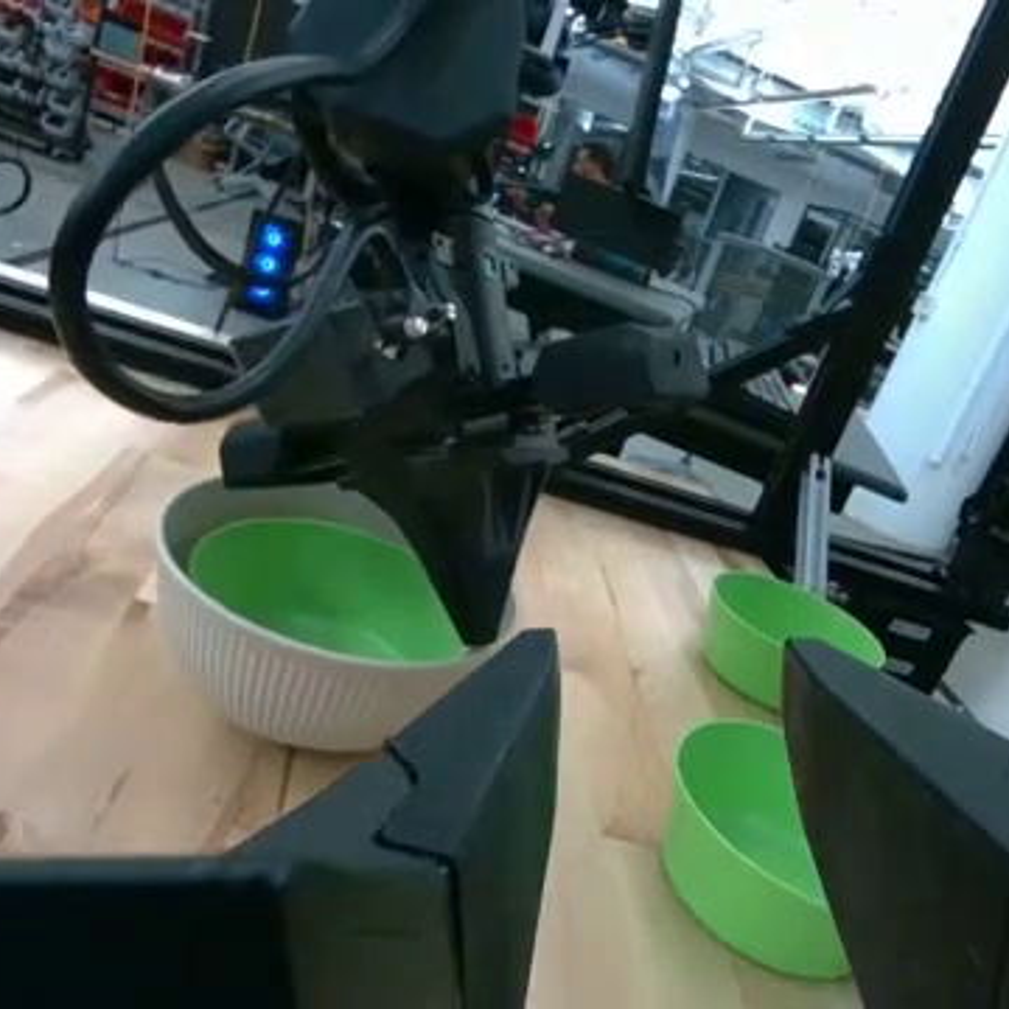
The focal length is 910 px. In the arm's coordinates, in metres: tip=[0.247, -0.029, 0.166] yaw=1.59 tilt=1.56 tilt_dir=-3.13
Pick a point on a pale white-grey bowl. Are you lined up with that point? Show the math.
Pale white-grey bowl: at (290, 674)
Spot straight below the gripper: below the image
Gap right in the image ≈ -0.069 m
Gap up in the image ≈ 0.181 m
Image right, in the arm's axes = (cos(yaw), sin(yaw)) = (cos(1.59), sin(1.59)) = (-0.019, 1.000)
Image up, in the arm's axes = (-sin(yaw), cos(yaw)) = (-1.000, -0.019)
Move = gap right × image right + gap up × image up = -0.069 × (-0.019, 1.000) + 0.181 × (-1.000, -0.019) = (-0.180, -0.072) m
New position = tip + move = (0.247, -0.029) + (-0.180, -0.072) = (0.067, -0.101) m
Distance to move = √((-0.180)² + (-0.072)²) = 0.194 m
Lined up (within 0.02 m)? 0.194 ≥ 0.02, so no
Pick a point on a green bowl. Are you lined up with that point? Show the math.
Green bowl: at (318, 592)
Spot straight below the gripper: below the image
Gap right in the image ≈ -0.083 m
Gap up in the image ≈ 0.294 m
Image right, in the arm's axes = (cos(yaw), sin(yaw)) = (cos(1.59), sin(1.59)) = (-0.019, 1.000)
Image up, in the arm's axes = (-sin(yaw), cos(yaw)) = (-1.000, -0.019)
Move = gap right × image right + gap up × image up = -0.083 × (-0.019, 1.000) + 0.294 × (-1.000, -0.019) = (-0.292, -0.089) m
New position = tip + move = (0.247, -0.029) + (-0.292, -0.089) = (-0.045, -0.118) m
Distance to move = √((-0.292)² + (-0.089)²) = 0.305 m
Lined up (within 0.02 m)? 0.305 ≥ 0.02, so no
